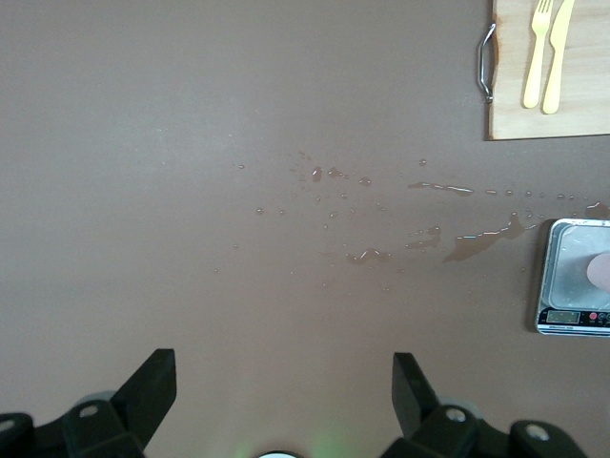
what is distance of the surface at (418, 370) to the camera -> 5.2in
How much distance separates the camera from the surface at (577, 386)? -> 26.5in
From the camera, how far is the surface at (397, 408)? -> 5.6in
